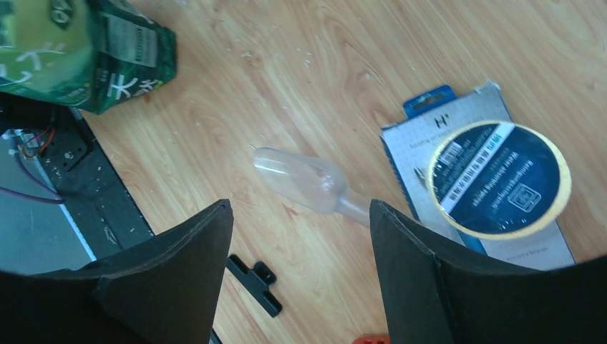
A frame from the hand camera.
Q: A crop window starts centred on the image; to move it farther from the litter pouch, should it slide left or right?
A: Right.
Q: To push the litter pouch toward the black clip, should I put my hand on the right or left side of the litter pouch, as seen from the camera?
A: Left.
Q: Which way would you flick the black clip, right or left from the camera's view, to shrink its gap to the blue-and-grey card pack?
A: Right.
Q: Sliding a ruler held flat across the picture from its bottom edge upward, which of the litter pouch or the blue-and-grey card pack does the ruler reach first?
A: The blue-and-grey card pack.
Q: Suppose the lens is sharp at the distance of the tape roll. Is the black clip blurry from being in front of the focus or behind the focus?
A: Behind the focus.
